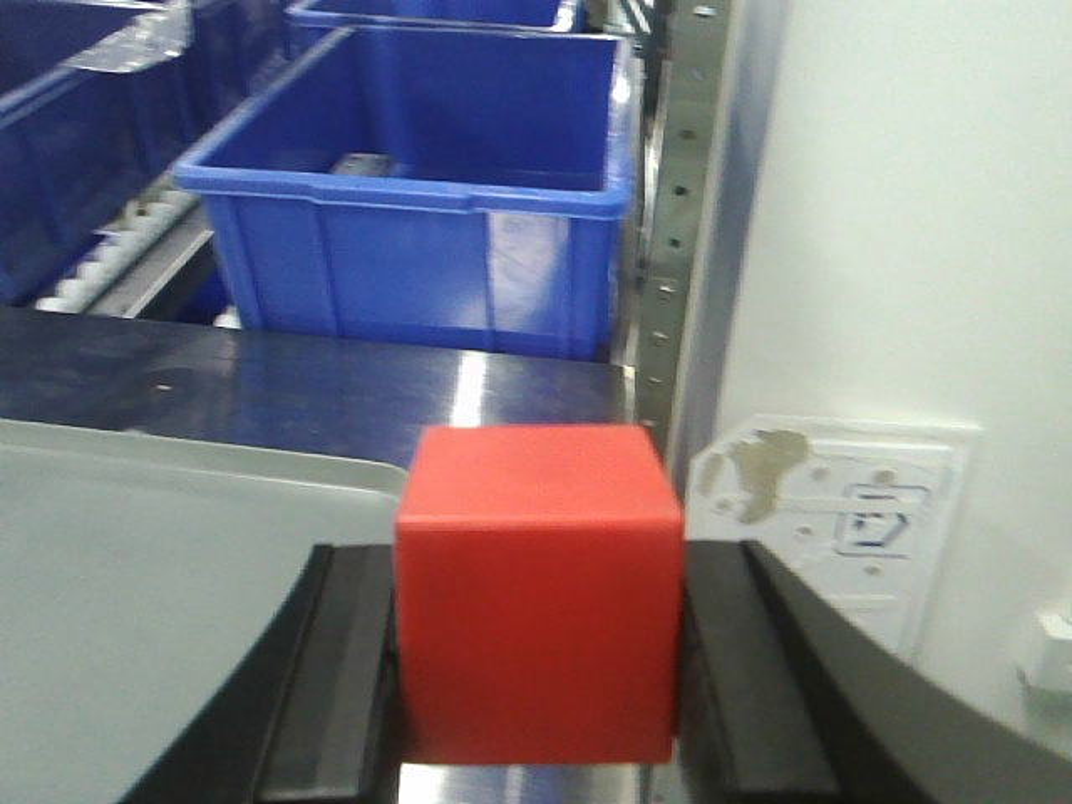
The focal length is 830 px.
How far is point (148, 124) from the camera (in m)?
0.96
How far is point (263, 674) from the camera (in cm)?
8.7
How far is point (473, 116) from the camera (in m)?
1.03
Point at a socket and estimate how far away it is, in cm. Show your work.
Pixel: (838, 505)
Edges: (691, 469), (945, 544)
Size in the image = sqrt((945 - 691)^2 + (544 - 469)^2) = 265 px
True size: about 31.3 cm
Depth = focal length * true size / size in the image = 830 * 31.3 / 265 = 98.0 cm
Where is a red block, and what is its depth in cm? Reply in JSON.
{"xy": [540, 587], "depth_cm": 9.4}
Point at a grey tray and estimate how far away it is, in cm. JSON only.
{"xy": [136, 587], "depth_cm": 42.9}
